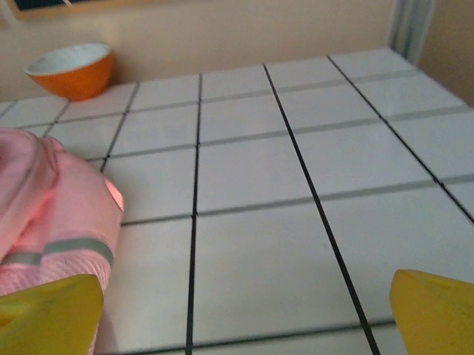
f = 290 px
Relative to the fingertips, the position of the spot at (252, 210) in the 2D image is higher.
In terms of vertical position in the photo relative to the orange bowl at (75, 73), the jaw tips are further down.
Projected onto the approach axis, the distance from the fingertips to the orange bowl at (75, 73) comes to 13 in.
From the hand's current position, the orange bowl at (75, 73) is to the left.
